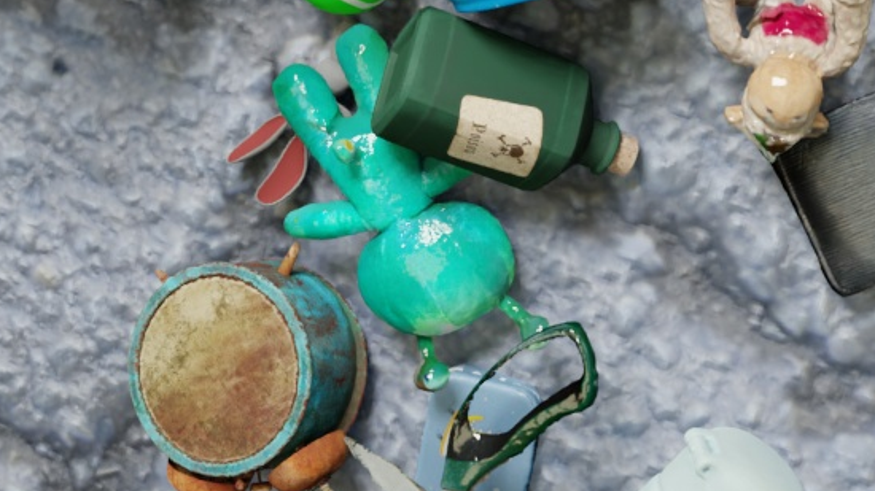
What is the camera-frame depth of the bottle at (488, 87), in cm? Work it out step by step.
Opposite edges: (387, 60), (635, 160)
Physical size parallel to the image plane ~ 13.5 cm
Size in the image = sqrt((635 - 387)**2 + (160 - 60)**2) = 267 px
Focal length ~ 1460 px
Depth = focal length * physical size / size in the image = 1460 * 13.5 / 267 = 73.8 cm
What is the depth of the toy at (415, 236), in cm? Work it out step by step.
Opposite edges: (341, 35), (531, 336)
Physical size parallel to the image plane ~ 18.7 cm
Size in the image = sqrt((531 - 341)**2 + (336 - 35)**2) = 356 px
Depth = focal length * physical size / size in the image = 1460 * 18.7 / 356 = 76.7 cm
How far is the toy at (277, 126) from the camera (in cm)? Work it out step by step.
Opposite edges: (332, 43), (230, 162)
Physical size parallel to the image plane ~ 8.6 cm
Size in the image = sqrt((332 - 230)**2 + (162 - 43)**2) = 157 px
Depth = focal length * physical size / size in the image = 1460 * 8.6 / 157 = 80.0 cm
